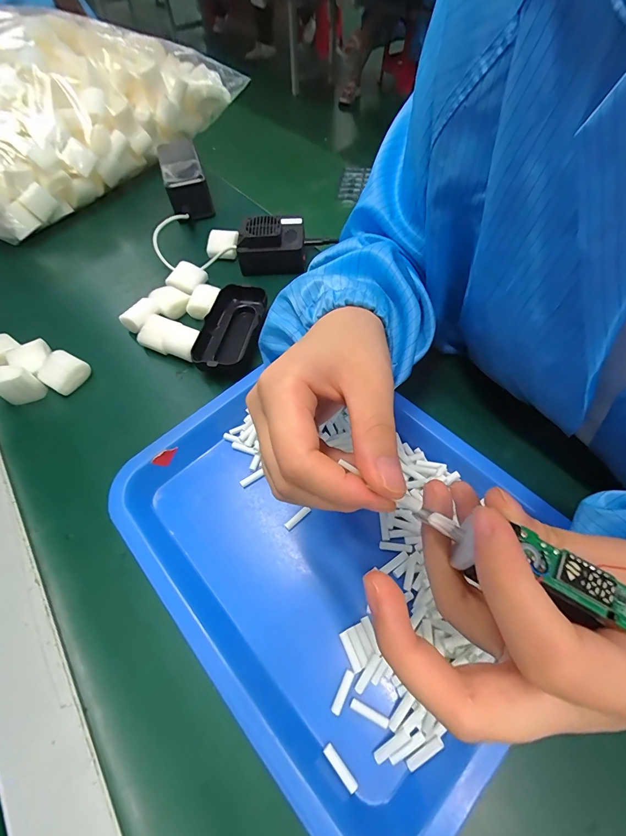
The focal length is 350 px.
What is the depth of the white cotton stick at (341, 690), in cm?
20.6
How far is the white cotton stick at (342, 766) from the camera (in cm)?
19.3
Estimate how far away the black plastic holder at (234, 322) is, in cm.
35.5
